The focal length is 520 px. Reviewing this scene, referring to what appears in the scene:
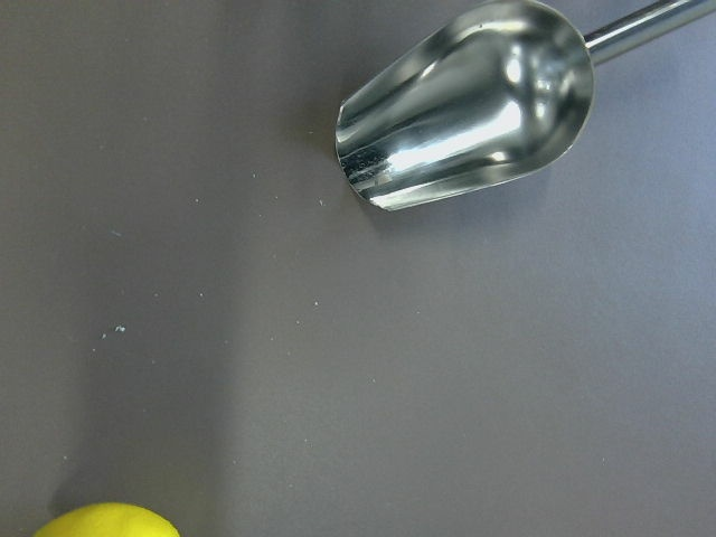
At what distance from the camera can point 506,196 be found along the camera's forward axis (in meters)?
0.333

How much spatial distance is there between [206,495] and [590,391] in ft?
0.847

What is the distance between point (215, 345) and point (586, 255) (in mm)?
246

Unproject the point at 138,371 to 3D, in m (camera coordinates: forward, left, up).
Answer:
(0.318, 0.136, -0.065)

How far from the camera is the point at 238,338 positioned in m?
0.322

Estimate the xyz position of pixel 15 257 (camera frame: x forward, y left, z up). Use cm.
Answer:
(30.8, 20.5, 0.5)

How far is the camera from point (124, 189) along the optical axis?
0.312 meters

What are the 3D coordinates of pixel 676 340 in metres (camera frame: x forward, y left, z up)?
(0.349, -0.214, -0.050)

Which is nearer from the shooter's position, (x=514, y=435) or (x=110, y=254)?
(x=110, y=254)

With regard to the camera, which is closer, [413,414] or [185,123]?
[185,123]

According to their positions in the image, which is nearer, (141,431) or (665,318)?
(141,431)

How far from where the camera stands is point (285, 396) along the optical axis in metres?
0.327

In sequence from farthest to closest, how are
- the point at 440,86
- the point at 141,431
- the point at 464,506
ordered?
1. the point at 464,506
2. the point at 141,431
3. the point at 440,86

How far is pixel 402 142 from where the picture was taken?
1.004 feet

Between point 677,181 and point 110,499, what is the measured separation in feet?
1.372

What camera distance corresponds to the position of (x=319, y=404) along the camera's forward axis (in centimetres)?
32.9

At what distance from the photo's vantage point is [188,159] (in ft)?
1.031

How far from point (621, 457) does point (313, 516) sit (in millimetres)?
210

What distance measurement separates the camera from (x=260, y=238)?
0.320 meters

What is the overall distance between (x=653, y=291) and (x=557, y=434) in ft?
0.379

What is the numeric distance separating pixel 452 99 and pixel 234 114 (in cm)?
13.1

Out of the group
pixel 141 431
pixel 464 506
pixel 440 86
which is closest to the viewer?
pixel 440 86

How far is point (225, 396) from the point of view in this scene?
32.3 cm
